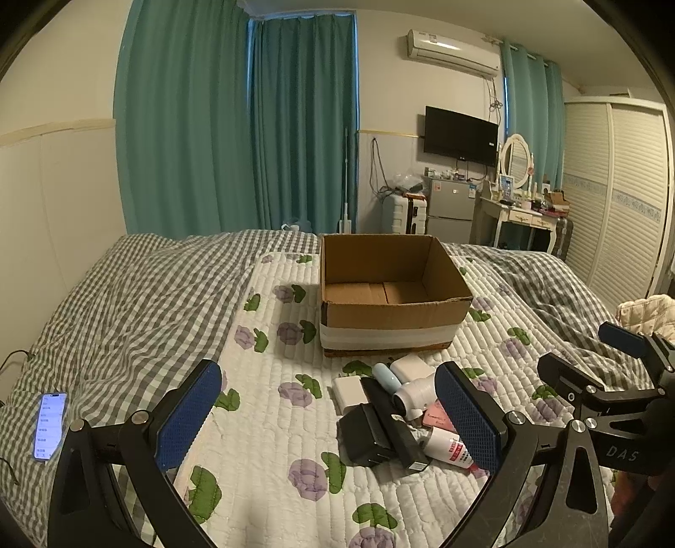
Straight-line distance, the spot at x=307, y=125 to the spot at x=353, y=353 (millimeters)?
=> About 2217 mm, straight-line.
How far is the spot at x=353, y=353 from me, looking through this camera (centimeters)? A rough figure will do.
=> Its depth is about 39 cm.
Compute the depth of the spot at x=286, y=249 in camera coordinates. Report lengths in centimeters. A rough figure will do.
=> About 63 cm.
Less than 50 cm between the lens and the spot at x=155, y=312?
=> yes
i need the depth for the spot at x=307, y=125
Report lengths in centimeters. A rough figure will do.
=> I'd estimate 197 cm.
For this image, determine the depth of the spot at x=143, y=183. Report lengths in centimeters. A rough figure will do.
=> Roughly 83 cm.
